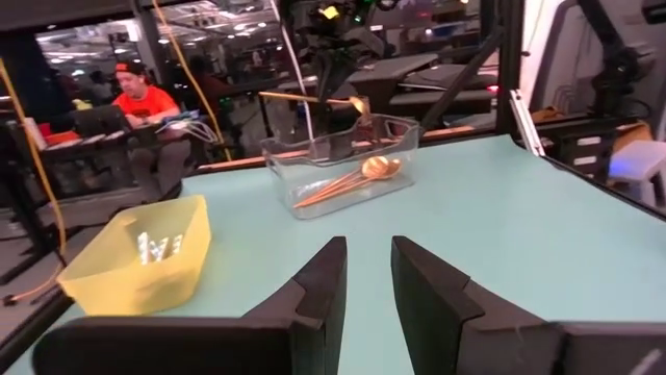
Ranking pixel (517,28) and the person @ (141,99) by depth, the farther comes out as the person @ (141,99).
In this image, the depth of pixel (646,42) is roughly 0.666 m.
Pixel (175,232) lies at a distance from the person @ (141,99) of about 2.547 m.
From where the picture was taken, pixel (405,248) is about 0.095 m away.
